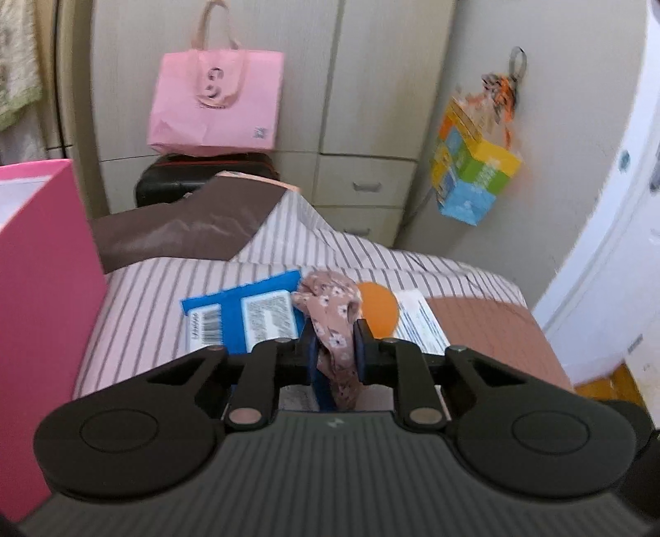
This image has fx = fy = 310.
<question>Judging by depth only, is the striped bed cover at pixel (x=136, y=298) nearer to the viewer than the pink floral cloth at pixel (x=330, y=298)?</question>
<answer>no</answer>
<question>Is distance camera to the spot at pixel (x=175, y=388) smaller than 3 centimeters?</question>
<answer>no</answer>
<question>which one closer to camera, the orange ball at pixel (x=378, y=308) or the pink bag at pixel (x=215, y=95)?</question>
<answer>the orange ball</answer>
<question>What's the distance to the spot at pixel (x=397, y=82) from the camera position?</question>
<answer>around 80.2 centimeters</answer>
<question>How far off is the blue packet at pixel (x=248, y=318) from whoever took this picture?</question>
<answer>around 16.9 centimeters</answer>
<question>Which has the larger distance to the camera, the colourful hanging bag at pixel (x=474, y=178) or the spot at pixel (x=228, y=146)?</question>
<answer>the spot at pixel (x=228, y=146)</answer>
